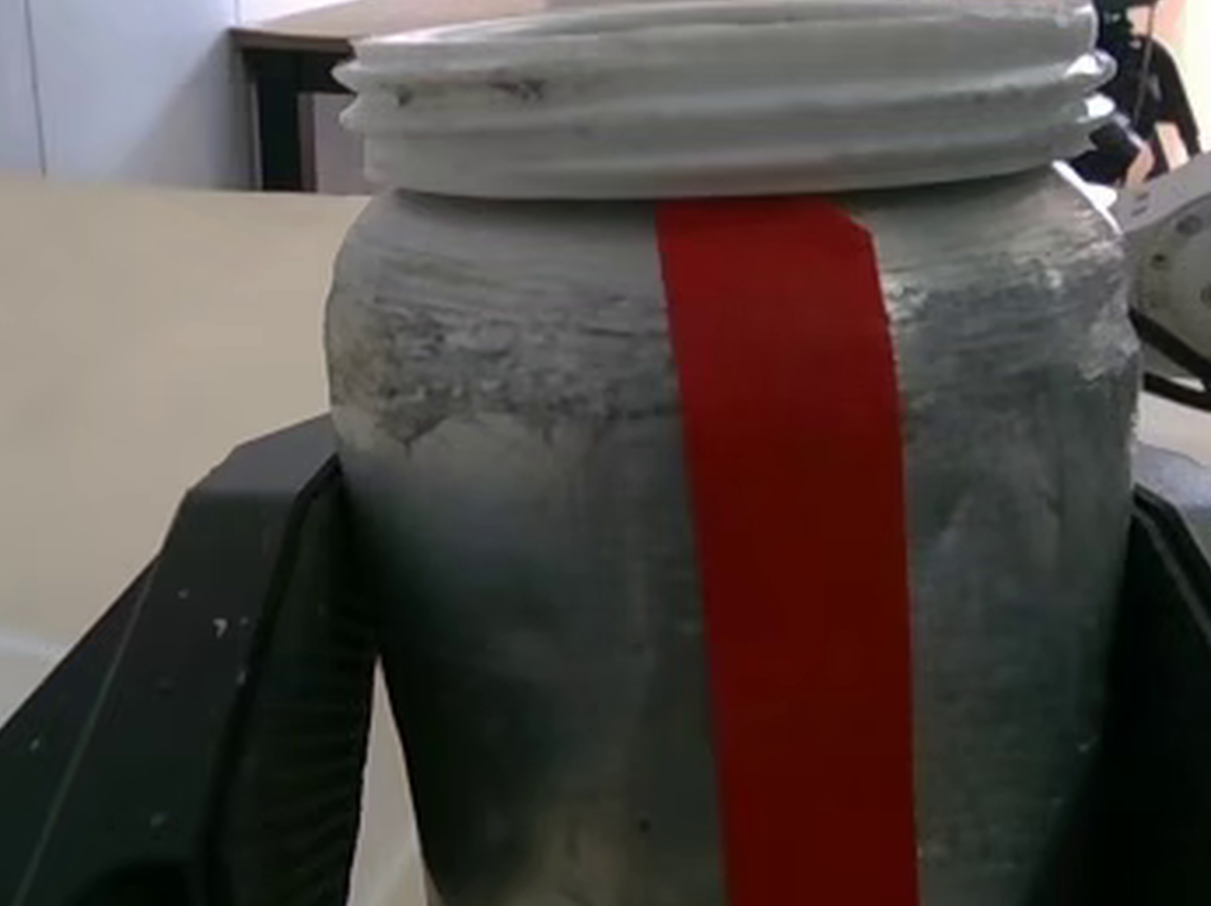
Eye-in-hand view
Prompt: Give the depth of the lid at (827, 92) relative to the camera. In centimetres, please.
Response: Roughly 6.8cm.

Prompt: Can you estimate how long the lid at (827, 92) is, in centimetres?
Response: Approximately 4.1cm.

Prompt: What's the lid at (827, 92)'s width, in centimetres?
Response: About 1.0cm, judging by the image.

